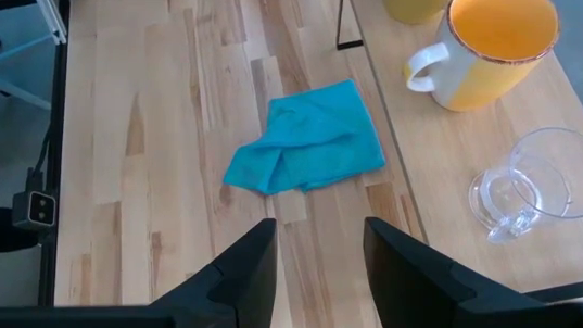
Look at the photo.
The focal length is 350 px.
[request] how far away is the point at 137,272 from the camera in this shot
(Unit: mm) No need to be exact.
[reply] ~479 mm
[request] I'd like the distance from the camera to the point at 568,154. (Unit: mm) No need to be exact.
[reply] ~343 mm
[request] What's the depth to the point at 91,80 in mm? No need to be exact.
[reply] ~602 mm
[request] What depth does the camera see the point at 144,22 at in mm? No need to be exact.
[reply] ~643 mm
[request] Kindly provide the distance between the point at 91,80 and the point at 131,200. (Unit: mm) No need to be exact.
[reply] ~239 mm
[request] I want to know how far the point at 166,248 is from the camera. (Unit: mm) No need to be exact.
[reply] ~489 mm
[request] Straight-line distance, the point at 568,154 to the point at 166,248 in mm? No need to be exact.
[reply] ~488 mm
